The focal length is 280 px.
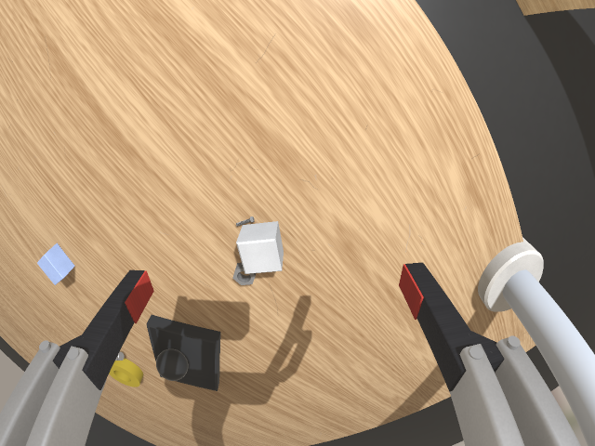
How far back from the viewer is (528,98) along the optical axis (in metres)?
0.82

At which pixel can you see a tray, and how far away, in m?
(189,348), 0.322 m

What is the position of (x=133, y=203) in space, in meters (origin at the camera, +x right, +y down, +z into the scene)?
(-0.151, -0.018, 0.230)

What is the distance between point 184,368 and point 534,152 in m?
1.43

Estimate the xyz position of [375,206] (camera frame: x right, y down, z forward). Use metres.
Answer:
(0.065, -0.014, 0.231)

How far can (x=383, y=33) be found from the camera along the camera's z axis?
0.17 m

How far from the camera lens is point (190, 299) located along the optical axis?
0.28 m

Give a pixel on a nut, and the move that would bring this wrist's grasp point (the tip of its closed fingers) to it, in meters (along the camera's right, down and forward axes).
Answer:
[242, 277], offset (-0.042, 0.028, 0.152)

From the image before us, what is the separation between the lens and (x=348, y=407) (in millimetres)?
401

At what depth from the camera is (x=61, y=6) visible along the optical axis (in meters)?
0.14

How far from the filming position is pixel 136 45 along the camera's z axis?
0.17m

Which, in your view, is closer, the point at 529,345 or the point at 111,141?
the point at 111,141

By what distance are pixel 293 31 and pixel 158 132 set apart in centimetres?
12.9

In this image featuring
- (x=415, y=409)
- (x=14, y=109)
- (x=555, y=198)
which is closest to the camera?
(x=14, y=109)

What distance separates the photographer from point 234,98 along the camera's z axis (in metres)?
0.19

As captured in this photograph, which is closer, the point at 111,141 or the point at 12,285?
the point at 111,141

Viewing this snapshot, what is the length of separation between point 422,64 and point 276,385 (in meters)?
0.42

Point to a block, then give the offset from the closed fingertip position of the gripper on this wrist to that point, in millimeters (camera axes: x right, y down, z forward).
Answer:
[260,247], offset (-18, -4, 104)

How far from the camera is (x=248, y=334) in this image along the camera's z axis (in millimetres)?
308

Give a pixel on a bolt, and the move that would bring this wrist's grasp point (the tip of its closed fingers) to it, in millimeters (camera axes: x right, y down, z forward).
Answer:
[245,221], offset (-33, -24, 125)

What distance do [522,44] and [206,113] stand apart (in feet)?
4.12

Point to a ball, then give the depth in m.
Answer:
[172,364], 0.293 m
